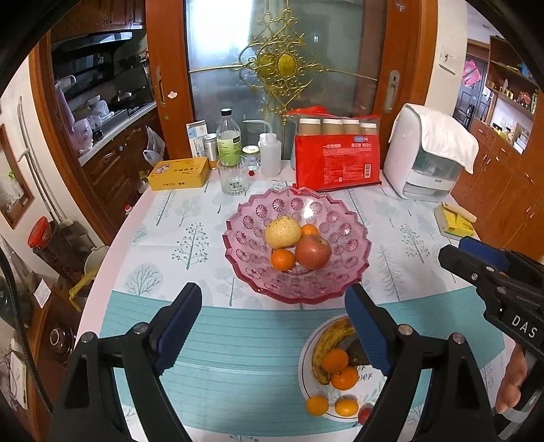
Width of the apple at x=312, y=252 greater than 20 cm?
no
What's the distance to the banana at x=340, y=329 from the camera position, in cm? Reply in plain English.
That's 29.4 cm.
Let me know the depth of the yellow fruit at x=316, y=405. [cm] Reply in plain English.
I'd say 21.7 cm.
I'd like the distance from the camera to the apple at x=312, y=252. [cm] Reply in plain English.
Approximately 37.3 cm.
